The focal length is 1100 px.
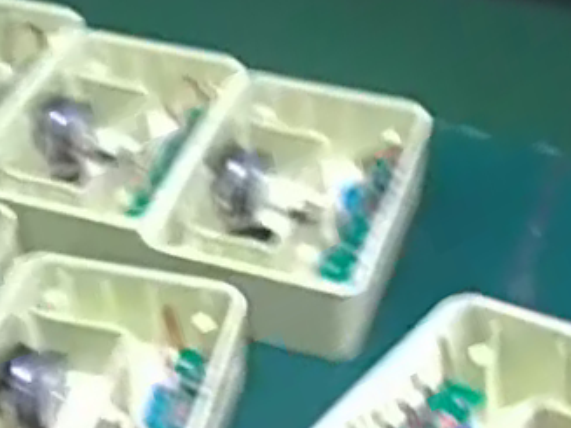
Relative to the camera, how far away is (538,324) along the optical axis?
1.245 ft

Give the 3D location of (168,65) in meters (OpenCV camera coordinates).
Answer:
(-0.064, -0.081, 0.611)

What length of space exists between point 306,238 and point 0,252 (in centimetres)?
15.3

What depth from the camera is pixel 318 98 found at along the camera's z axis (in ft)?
1.939

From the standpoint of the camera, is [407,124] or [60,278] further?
[407,124]

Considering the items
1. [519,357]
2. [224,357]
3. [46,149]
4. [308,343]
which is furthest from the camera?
[46,149]

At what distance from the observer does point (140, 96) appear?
61.4cm

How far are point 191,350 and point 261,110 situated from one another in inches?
6.28

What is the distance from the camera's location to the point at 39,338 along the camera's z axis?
0.485m

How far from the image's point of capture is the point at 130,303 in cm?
49.6

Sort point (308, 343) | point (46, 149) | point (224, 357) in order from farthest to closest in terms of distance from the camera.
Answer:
point (46, 149)
point (308, 343)
point (224, 357)

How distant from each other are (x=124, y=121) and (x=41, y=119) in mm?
47

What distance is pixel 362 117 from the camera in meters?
0.581

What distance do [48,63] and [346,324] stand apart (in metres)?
0.236

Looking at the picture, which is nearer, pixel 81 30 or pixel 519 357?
pixel 519 357

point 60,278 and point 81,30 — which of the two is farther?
point 81,30

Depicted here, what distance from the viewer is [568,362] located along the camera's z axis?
0.376 metres

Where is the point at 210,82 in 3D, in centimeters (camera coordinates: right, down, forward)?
(-4.1, -7.0, 60.3)

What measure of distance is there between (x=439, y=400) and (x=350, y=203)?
0.613ft

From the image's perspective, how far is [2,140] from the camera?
572mm

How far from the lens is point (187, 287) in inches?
19.29

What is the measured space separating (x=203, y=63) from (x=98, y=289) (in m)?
0.162

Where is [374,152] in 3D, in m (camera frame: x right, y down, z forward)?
(0.046, -0.031, 0.579)
